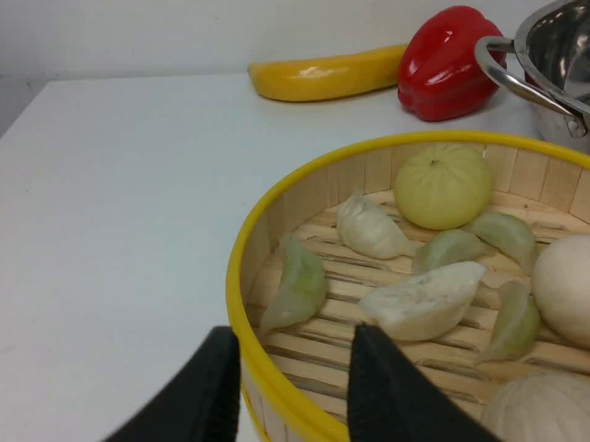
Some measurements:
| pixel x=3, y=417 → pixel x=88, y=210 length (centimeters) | 15.2 |
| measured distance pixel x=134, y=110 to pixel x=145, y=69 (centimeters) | 7.3 |
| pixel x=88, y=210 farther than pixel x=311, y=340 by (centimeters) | 9.2 |
